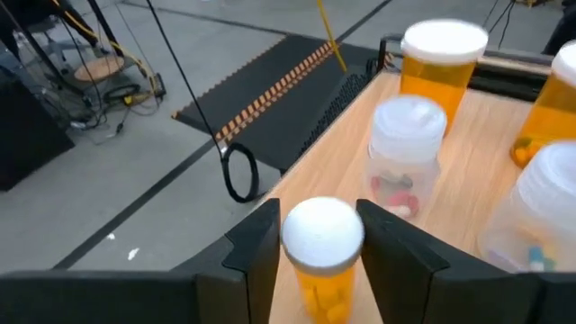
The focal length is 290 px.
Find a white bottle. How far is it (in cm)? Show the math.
Position in the image: (409, 124)
Edges: (368, 151), (436, 160)
Apparent size = √((436 − 368)² + (160 − 151)²) = 69 px
Actual size ≈ 3.1 cm
Distance = focal length × actual size ÷ apparent size = 290 × 3.1 ÷ 69 = 13.0 cm
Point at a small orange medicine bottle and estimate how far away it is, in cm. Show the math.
Position in the image: (322, 229)
Edges: (290, 260), (355, 260)
Apparent size = 355 − 290 = 65 px
Actual size ≈ 2.0 cm
Distance = focal length × actual size ÷ apparent size = 290 × 2.0 ÷ 65 = 8.9 cm
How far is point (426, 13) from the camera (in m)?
2.773
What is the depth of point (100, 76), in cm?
213.5
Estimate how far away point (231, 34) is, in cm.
289.4
